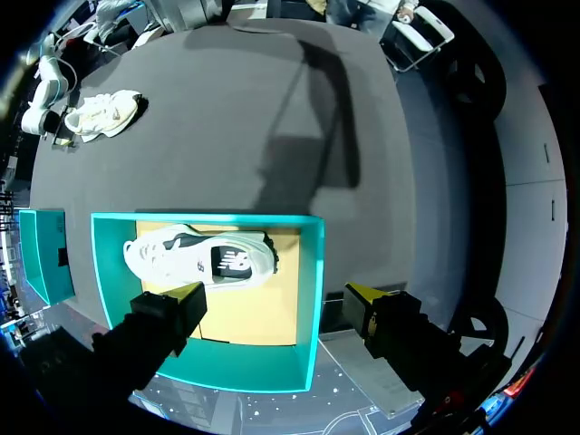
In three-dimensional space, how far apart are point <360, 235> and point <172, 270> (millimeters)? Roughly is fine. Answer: 352mm
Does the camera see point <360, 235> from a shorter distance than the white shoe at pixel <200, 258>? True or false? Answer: false
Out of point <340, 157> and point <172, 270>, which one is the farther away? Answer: point <340, 157>
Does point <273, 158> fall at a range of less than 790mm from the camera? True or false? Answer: true
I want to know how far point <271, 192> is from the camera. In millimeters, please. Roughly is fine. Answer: 359mm
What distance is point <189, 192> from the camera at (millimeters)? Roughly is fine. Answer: 348mm
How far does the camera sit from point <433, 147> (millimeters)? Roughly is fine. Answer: 1130mm
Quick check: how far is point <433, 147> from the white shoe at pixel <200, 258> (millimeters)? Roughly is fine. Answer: 1720mm
